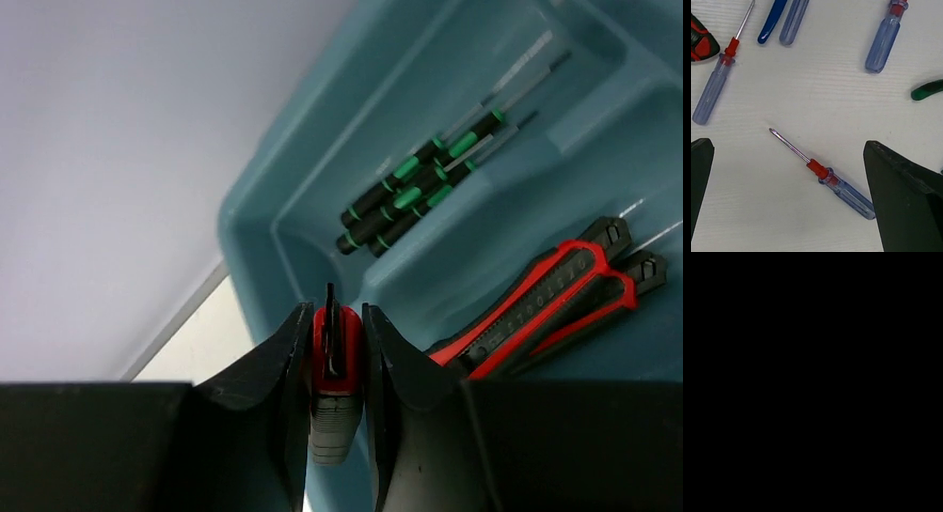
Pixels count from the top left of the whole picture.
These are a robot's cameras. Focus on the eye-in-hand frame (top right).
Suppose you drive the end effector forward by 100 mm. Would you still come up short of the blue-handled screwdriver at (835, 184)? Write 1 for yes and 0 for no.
0
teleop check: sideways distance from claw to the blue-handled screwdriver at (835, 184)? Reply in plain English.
The sideways correction needed to align the end effector with the blue-handled screwdriver at (835, 184) is 43 mm right.
